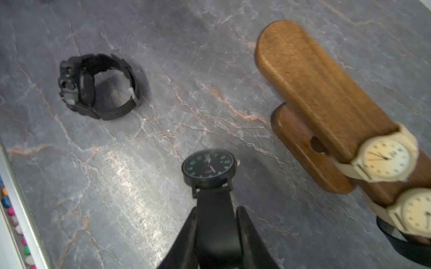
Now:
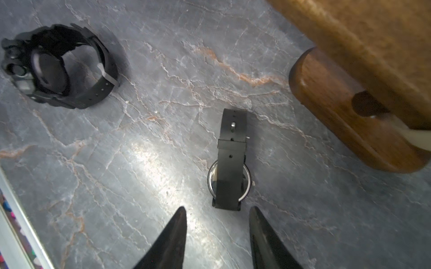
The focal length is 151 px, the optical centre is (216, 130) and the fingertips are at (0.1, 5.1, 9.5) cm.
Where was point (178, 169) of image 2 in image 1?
[181, 179]
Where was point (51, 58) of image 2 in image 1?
[89, 77]
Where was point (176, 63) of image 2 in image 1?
[189, 95]
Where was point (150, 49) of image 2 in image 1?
[169, 81]
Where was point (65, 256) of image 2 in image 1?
[64, 253]
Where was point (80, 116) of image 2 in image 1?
[100, 126]
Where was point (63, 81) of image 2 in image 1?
[93, 96]
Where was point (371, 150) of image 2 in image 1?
[322, 176]
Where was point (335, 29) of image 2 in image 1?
[298, 100]
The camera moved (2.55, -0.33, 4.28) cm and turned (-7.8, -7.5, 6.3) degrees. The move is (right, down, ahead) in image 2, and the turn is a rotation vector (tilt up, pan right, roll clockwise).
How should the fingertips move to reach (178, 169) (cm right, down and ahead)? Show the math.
In image 1: (181, 179)
Lens distortion: small
With the camera's turn undone = (181, 179) rotated by (7.8, 7.5, -6.3) degrees = (206, 159)
Shift in x = 206 - 178 = 28 px
Pixels from centre = 206 - 216 = -10 px
Depth = (focal length · move right - pixels from centre · move ahead) / shift = (151 · 2.55 - (-10) · 4.28) / 28 = (385.05 - (-42.8)) / 28 = 427.85 / 28 = 15.3 cm
Right of the camera ≈ -3.9 cm
Down from the camera ≈ 3.7 cm
From the fingertips = (right, down, depth) - fingertips = (-3.9, 3.7, 15.3) - (0.1, 5.1, 9.5) = (-4.0, -1.4, 5.8) cm
Between the fingers? no
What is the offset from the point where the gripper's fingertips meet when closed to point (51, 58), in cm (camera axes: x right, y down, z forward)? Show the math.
In image 1: (89, 77)
Lens distortion: small
With the camera's turn undone = (89, 77) rotated by (7.8, 7.5, -6.3) degrees = (109, 72)
Shift in x = 109 - 51 = 58 px
Pixels from centre = 109 - 216 = -107 px
Depth = (focal length · move right - pixels from centre · move ahead) / shift = (151 · 2.55 - (-107) · 4.28) / 58 = (385.05 - (-457.96)) / 58 = 843.01 / 58 = 14.5 cm
Right of the camera ≈ -15.9 cm
Down from the camera ≈ -6.5 cm
From the fingertips = (right, down, depth) - fingertips = (-15.9, -6.5, 14.5) - (0.1, 5.1, 9.5) = (-16.0, -11.6, 5.0) cm
Between the fingers? no
